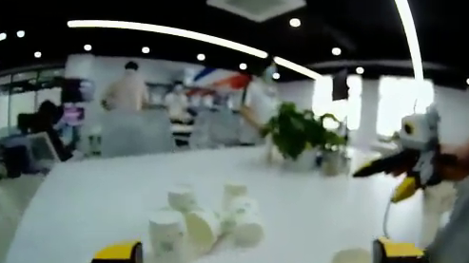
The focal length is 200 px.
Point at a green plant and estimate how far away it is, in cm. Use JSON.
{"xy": [296, 130], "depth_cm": 82.1}
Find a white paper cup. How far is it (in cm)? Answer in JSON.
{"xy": [204, 223], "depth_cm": 30.1}
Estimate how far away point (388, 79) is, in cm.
429.8
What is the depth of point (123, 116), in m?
0.951
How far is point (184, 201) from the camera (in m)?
0.357
